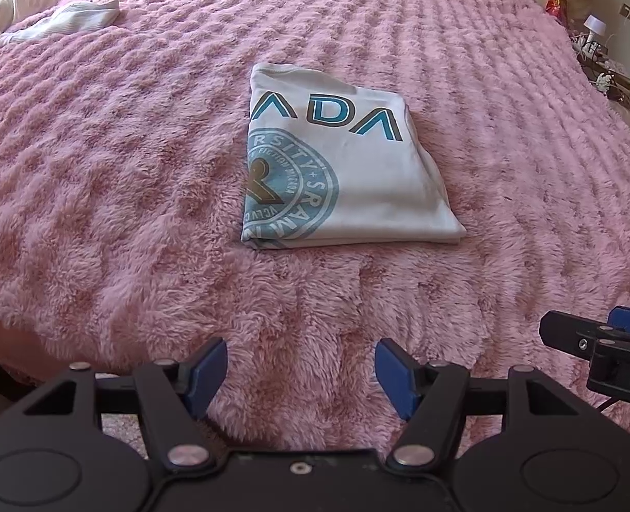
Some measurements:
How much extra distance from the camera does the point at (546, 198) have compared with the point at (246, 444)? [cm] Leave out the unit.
21.4

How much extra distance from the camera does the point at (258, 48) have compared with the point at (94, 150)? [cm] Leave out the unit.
22.6

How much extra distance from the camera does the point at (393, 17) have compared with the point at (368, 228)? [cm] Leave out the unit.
52.2

